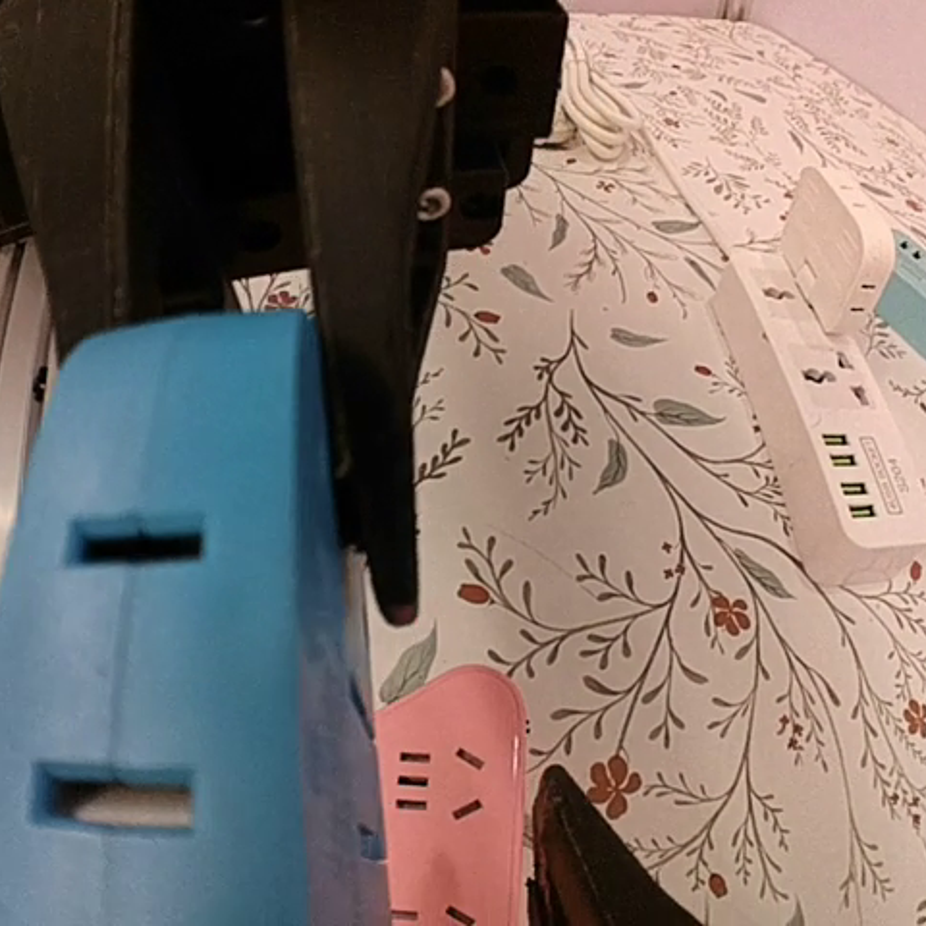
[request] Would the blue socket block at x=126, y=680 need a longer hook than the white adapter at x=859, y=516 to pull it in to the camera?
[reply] no
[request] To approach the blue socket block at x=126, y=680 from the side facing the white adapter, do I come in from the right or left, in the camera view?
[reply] right
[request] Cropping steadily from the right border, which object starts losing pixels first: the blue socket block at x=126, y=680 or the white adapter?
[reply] the white adapter
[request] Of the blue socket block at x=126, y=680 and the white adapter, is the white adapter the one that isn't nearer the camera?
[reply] yes
